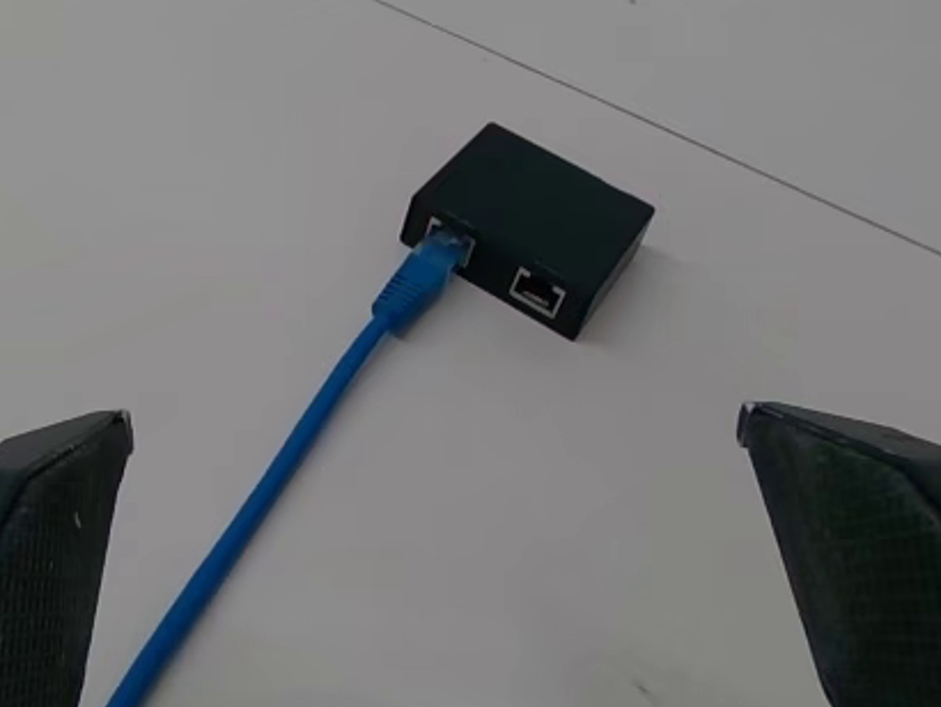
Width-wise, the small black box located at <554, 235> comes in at 5.5 centimetres.
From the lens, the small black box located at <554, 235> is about 23.4 centimetres away.
